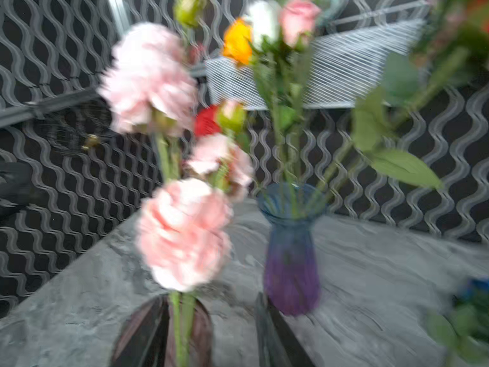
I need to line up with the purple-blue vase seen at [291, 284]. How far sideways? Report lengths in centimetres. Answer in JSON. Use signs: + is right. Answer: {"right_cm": 13.7}
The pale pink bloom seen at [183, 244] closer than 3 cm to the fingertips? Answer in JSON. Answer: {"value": false}
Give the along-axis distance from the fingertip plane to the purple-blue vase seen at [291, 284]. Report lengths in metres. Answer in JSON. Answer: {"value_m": 0.209}
